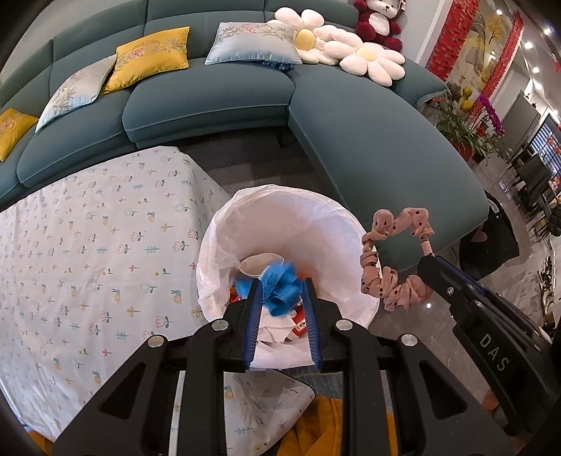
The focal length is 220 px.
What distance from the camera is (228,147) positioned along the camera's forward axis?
3.429ft

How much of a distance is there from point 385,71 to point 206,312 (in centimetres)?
139.8

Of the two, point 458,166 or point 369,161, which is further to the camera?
point 458,166

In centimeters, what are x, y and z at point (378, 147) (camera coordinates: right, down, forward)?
(29.1, -23.9, 56.6)

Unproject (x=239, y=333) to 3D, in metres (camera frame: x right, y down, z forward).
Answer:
(-0.016, 0.040, 0.075)

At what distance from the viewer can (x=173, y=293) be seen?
24.9 centimetres

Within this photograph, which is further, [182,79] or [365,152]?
[182,79]

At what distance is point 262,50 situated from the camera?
28.01 inches

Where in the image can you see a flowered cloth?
[88,252]

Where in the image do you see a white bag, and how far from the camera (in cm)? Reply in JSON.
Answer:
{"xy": [316, 210], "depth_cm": 35.2}

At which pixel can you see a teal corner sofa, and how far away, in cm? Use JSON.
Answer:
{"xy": [368, 140], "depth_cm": 57.8}

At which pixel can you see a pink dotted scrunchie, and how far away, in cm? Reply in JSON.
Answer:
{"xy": [392, 281], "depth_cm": 13.7}

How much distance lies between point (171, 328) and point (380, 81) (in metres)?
1.35

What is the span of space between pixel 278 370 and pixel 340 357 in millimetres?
364

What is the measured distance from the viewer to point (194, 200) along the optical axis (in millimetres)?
342

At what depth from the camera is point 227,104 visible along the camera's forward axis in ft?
2.34

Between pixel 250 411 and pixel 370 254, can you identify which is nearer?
pixel 370 254

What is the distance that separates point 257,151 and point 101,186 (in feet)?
2.76

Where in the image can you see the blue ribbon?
(282, 289)

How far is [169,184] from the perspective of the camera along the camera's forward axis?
0.34 meters

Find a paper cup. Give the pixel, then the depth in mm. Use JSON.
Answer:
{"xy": [258, 264], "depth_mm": 420}

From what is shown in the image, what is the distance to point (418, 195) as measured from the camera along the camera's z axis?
1.650ft

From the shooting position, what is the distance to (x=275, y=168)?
40.14 inches
